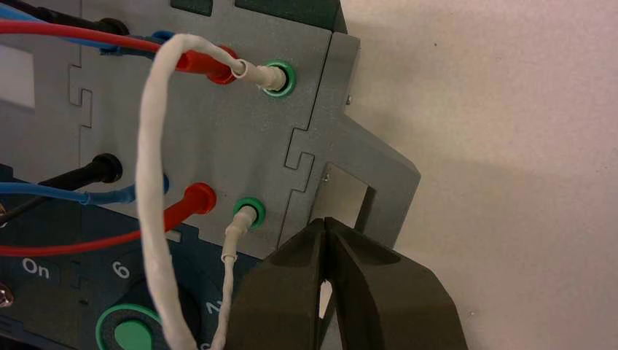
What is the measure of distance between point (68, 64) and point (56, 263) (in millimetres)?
105

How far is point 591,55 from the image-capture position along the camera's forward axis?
0.163 metres

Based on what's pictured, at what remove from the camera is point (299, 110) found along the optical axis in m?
0.118

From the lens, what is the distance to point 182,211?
117 mm

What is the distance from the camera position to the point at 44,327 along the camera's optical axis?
0.588 ft

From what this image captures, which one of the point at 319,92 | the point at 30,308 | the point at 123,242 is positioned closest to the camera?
the point at 319,92

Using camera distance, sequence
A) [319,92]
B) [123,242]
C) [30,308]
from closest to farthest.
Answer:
1. [319,92]
2. [123,242]
3. [30,308]

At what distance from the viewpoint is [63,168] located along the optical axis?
14.4 centimetres

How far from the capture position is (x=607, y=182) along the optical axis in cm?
17.8

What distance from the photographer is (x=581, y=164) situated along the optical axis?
178 mm

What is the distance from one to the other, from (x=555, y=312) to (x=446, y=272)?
0.075 m

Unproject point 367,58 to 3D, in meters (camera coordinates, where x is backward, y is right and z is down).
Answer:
(-0.182, 0.037, -0.069)

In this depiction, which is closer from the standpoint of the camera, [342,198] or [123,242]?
[123,242]

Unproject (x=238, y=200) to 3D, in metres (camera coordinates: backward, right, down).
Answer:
(-0.133, -0.028, 0.010)

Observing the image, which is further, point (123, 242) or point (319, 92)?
point (123, 242)

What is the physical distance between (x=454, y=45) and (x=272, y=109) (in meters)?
0.120

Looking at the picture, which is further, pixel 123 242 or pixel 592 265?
pixel 592 265

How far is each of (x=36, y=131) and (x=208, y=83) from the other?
8.9cm

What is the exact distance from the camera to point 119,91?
128 millimetres

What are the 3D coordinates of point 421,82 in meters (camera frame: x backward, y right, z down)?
(-0.181, 0.069, -0.055)

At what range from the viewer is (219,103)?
0.122 metres

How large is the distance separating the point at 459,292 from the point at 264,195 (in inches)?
6.51

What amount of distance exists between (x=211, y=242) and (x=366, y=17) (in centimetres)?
14.8
